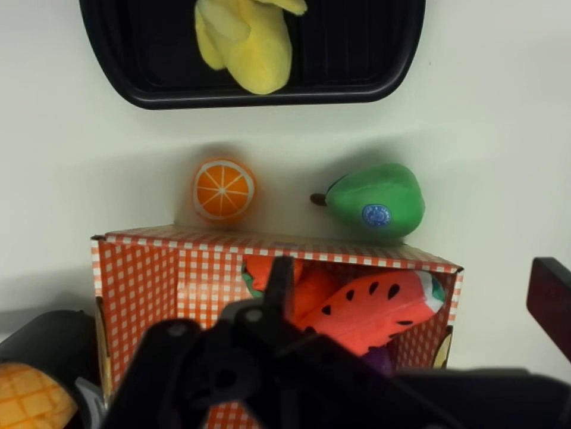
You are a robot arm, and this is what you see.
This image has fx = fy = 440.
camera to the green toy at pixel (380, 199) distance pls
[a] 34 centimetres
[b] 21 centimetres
a

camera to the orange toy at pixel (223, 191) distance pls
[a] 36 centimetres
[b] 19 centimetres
a

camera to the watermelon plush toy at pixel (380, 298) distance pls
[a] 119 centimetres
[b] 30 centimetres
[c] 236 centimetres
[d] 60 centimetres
b

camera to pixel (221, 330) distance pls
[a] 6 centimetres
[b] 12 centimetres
b

